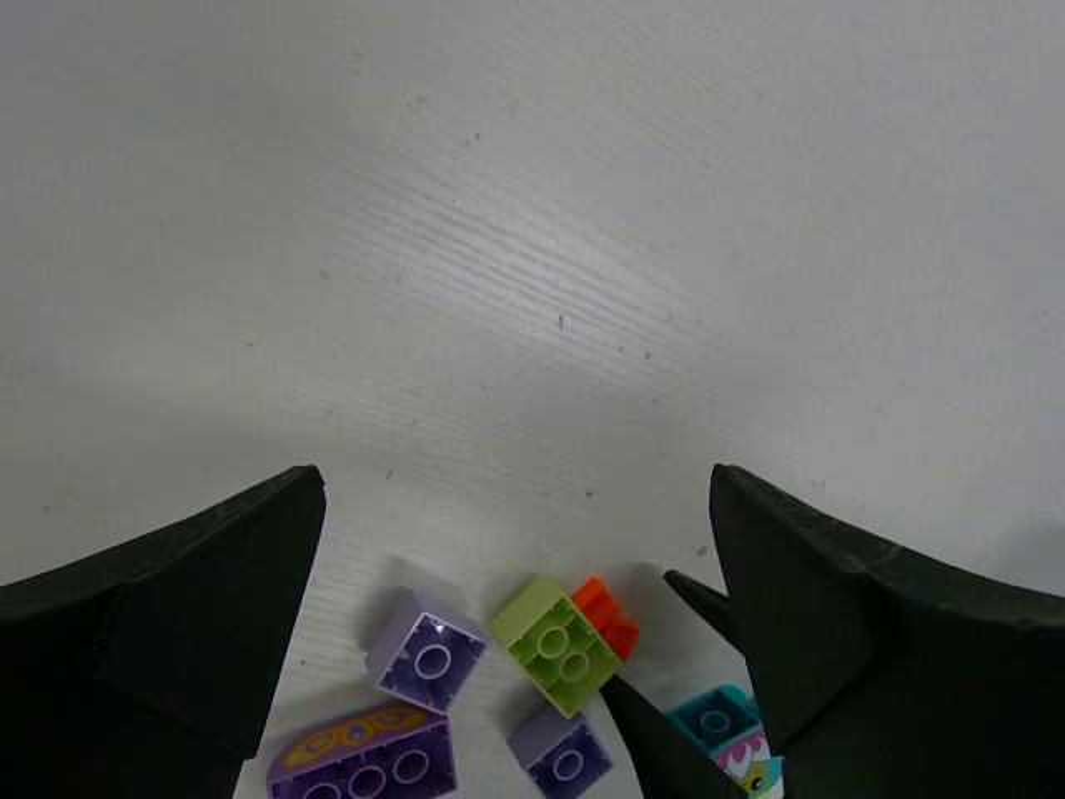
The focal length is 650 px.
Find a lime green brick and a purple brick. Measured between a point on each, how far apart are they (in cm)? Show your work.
Lime green brick: at (541, 628), depth ≈ 25.1 cm
Purple brick: at (426, 650), depth ≈ 23.1 cm
Gap across the image ≈ 4.1 cm
Depth gap = 25.1 − 23.1 = 2.0 cm
Straight-line distance = √(gap across the image² + depth gap²) = √(4.1² + 2.0²) = 4.6 cm
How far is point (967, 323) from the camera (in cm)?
35.8
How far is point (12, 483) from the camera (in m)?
0.190
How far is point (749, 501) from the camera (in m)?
0.123
